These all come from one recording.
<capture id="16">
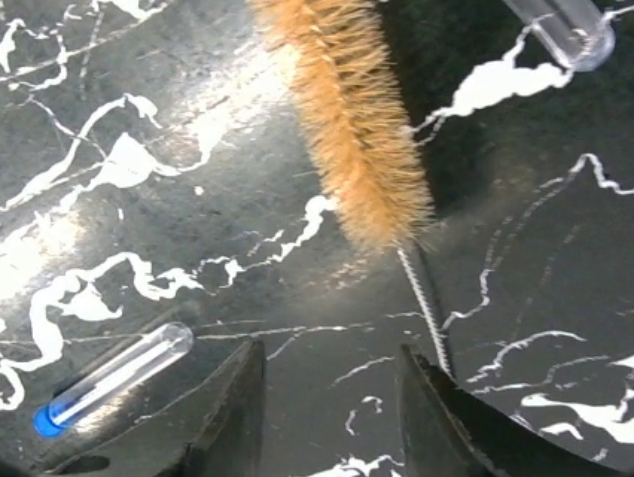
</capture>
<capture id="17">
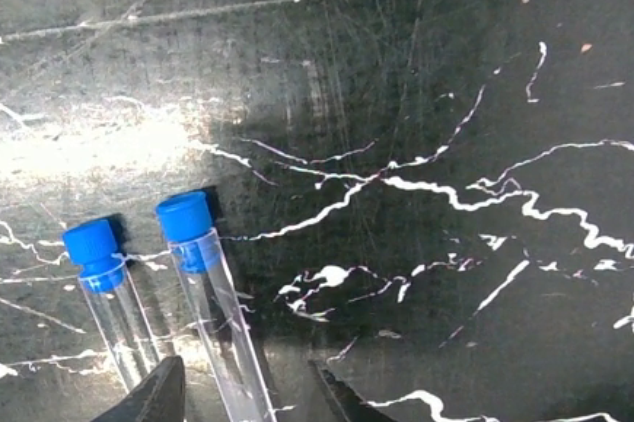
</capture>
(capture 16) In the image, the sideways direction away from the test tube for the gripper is right.
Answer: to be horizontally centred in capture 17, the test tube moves right.
